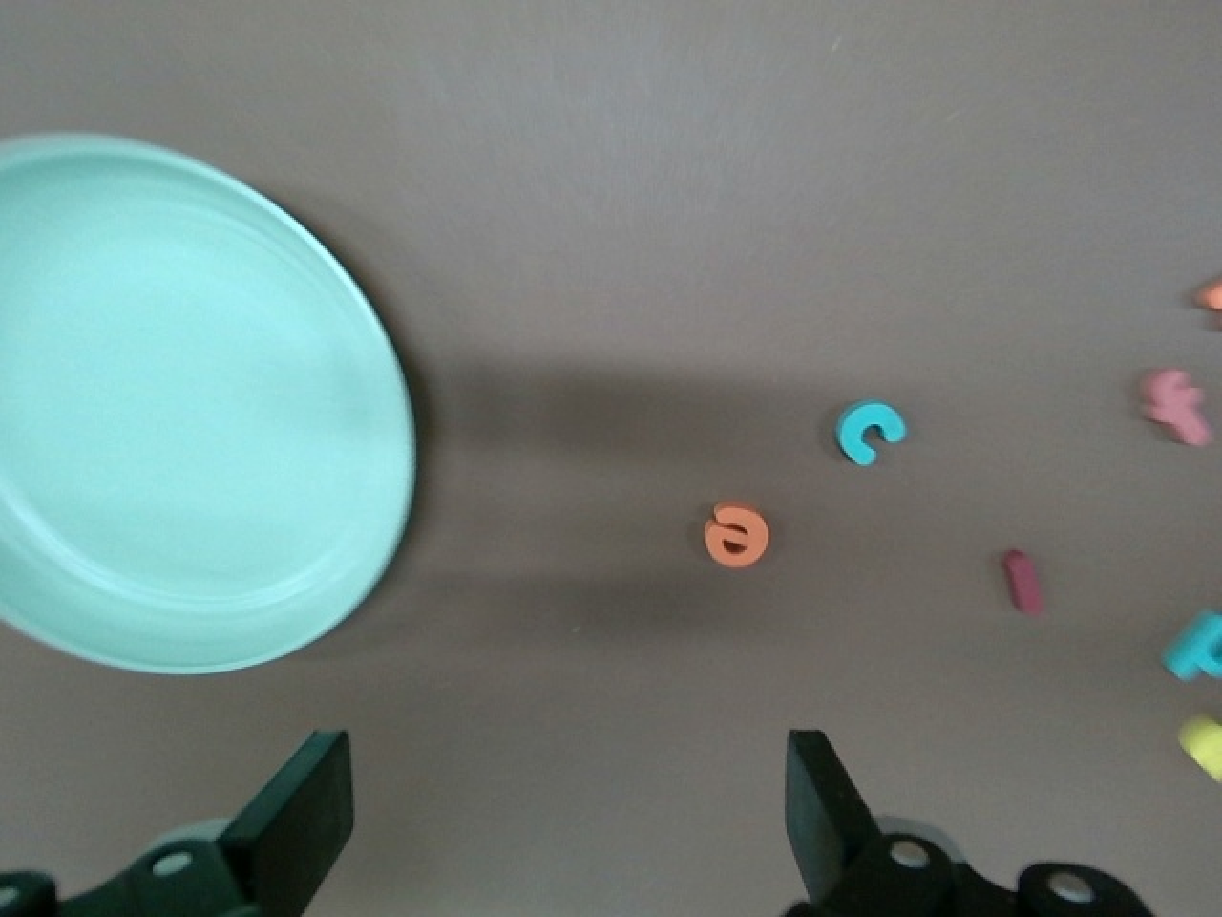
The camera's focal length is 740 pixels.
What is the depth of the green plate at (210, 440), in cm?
27.9
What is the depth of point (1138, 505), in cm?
30.3
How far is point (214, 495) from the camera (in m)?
0.30
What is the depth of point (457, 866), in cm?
35.4
